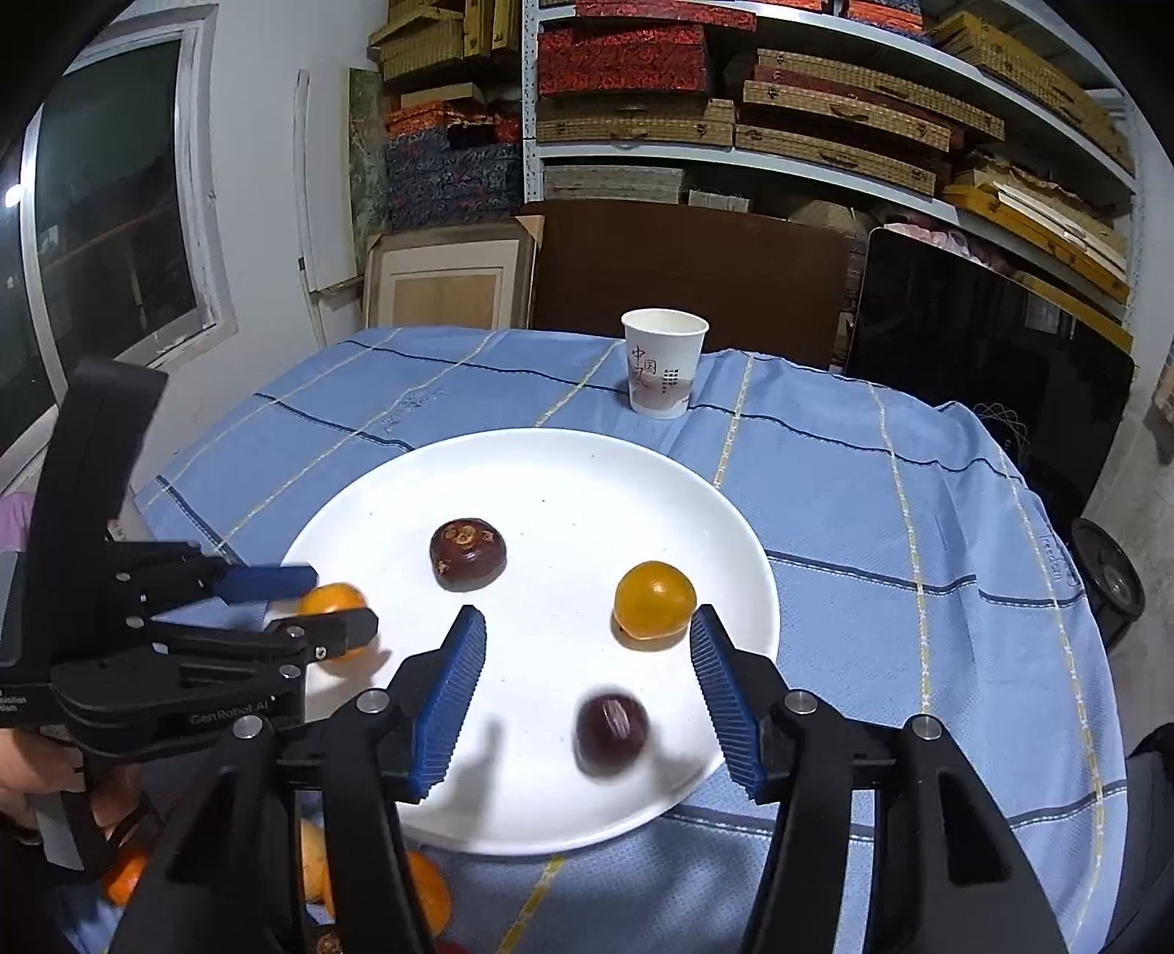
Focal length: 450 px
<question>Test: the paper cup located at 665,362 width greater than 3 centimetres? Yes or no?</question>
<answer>yes</answer>
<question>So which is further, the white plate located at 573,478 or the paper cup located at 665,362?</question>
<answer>paper cup</answer>
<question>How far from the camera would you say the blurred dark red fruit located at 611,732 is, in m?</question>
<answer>0.153</answer>
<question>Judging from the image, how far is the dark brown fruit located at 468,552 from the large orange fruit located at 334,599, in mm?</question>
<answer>75</answer>
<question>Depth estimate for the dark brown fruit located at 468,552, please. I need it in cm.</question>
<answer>22.9</answer>
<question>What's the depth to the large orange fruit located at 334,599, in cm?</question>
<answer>17.6</answer>
